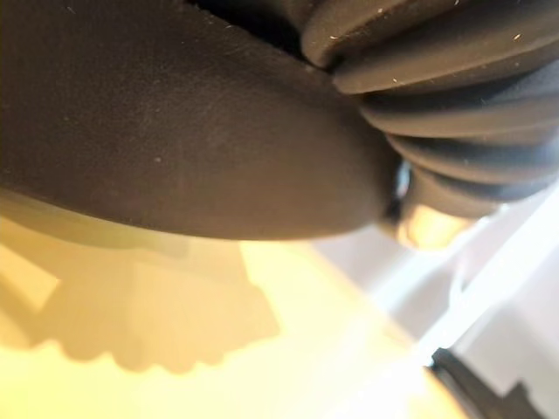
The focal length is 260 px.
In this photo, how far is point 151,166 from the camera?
2.91 inches

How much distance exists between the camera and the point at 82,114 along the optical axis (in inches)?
2.43

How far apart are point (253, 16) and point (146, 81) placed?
29 mm

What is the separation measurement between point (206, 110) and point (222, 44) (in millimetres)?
16

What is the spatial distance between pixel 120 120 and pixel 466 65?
7.9 centimetres

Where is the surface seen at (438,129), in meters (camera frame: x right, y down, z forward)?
(0.040, -0.023, 0.068)

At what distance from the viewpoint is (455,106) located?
6.2 cm

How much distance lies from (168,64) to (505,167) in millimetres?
89

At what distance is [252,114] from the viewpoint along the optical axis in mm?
74

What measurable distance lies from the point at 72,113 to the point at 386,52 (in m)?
0.075

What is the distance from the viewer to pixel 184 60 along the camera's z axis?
5.9cm

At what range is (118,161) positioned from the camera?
0.072 metres

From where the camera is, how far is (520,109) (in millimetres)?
54

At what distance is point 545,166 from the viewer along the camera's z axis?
71mm

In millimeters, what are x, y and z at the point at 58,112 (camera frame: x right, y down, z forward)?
(-53, -25, 61)

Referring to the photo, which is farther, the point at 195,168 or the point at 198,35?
the point at 195,168

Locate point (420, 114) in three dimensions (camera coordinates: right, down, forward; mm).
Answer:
(36, -28, 70)

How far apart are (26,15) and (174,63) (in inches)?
1.18

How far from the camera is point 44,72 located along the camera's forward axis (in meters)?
0.055
